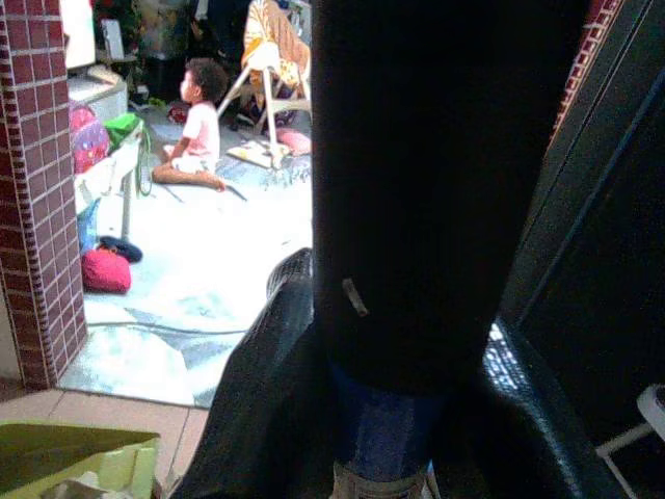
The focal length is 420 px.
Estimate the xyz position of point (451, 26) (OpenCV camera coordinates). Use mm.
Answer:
(14, -25, 49)

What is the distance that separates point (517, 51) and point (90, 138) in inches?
48.70

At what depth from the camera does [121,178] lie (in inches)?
49.22

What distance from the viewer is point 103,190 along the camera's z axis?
1.147 m

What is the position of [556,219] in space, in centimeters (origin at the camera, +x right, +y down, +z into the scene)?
(43.7, -4.8, 82.5)

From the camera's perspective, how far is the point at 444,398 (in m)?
0.061

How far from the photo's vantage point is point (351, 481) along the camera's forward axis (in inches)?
2.93

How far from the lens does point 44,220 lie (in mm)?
819

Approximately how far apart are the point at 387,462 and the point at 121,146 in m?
1.360

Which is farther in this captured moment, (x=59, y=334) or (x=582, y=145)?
(x=59, y=334)

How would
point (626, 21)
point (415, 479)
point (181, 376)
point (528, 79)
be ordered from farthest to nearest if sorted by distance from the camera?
point (181, 376) → point (626, 21) → point (415, 479) → point (528, 79)

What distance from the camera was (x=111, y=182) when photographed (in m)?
1.189

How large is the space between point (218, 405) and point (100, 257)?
1.414 meters

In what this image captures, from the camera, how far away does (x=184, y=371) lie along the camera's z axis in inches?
43.33

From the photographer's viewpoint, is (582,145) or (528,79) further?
(582,145)

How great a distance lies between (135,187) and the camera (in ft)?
4.595

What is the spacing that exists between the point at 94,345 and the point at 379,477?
124.0 centimetres

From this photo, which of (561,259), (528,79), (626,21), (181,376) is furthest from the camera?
(181,376)

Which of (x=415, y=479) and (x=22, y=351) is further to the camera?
(x=22, y=351)

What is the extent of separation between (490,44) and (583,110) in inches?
32.33

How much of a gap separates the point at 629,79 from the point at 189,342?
115.5cm

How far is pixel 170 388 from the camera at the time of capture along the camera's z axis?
1.049 m

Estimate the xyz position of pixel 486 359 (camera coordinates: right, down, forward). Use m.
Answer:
(0.022, 0.017, 0.062)
